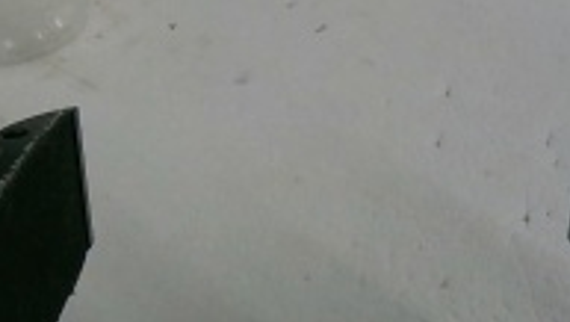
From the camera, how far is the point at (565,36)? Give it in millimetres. roughly 192 millimetres
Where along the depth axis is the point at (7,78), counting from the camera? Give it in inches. roughly 6.7 inches
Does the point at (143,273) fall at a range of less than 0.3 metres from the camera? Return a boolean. true
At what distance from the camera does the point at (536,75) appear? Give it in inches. roughly 7.1 inches
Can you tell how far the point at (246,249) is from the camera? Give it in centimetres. roughly 13.9 centimetres
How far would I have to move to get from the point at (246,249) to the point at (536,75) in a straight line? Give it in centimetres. roughly 9.8 centimetres
